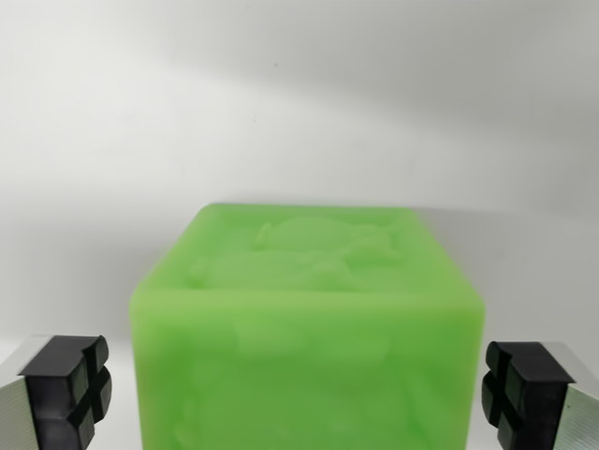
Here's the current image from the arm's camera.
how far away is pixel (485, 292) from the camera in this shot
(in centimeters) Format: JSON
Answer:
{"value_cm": 12.5}
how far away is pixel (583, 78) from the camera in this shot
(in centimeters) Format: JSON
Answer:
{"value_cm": 11.0}
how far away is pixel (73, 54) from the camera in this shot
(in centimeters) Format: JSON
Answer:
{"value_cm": 11.0}
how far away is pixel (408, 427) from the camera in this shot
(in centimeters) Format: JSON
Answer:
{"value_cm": 7.7}
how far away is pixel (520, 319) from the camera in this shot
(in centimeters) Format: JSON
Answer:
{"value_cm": 12.7}
